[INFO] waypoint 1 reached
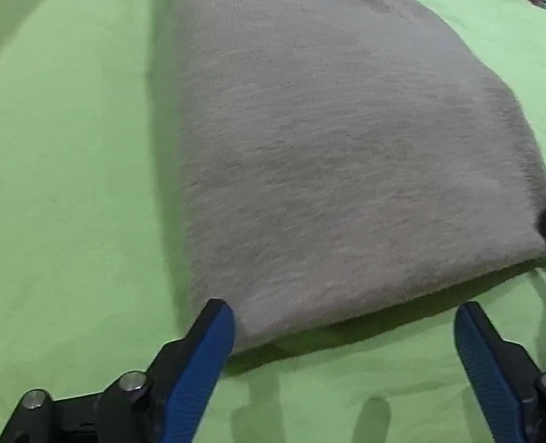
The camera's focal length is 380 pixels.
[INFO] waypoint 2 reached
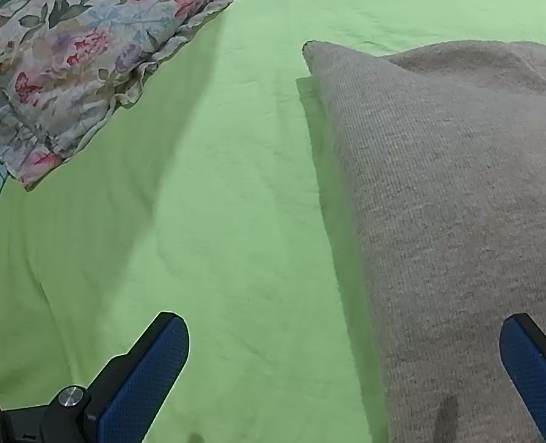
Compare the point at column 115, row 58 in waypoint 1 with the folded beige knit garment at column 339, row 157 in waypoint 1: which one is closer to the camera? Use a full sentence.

Of the two, the point at column 115, row 58 in waypoint 1 and the folded beige knit garment at column 339, row 157 in waypoint 1, the one nearest the camera is the folded beige knit garment at column 339, row 157 in waypoint 1.

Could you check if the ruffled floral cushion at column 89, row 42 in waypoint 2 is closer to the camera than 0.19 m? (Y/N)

N.

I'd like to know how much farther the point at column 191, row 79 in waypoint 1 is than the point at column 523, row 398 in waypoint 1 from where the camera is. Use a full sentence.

Subtracting the depth of the point at column 523, row 398 in waypoint 1 from that of the point at column 191, row 79 in waypoint 1 gives 0.100 m.

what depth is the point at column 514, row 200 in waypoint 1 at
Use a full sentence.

From the lens, the point at column 514, row 200 in waypoint 1 is about 0.178 m away.

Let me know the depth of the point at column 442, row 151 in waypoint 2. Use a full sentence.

The point at column 442, row 151 in waypoint 2 appears at a camera distance of 0.176 m.

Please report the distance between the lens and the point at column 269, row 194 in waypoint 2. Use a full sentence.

The camera sees the point at column 269, row 194 in waypoint 2 at a depth of 0.273 m.

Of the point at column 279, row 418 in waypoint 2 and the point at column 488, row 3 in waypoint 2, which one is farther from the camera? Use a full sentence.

Of the point at column 488, row 3 in waypoint 2 and the point at column 279, row 418 in waypoint 2, the one sitting further away is the point at column 488, row 3 in waypoint 2.

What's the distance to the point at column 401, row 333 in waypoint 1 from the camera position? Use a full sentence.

The depth at the point at column 401, row 333 in waypoint 1 is 0.156 m.

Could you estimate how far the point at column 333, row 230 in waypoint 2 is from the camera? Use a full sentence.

Measured from the camera, the point at column 333, row 230 in waypoint 2 is 0.238 m away.

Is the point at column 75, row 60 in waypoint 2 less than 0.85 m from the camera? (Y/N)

Y.

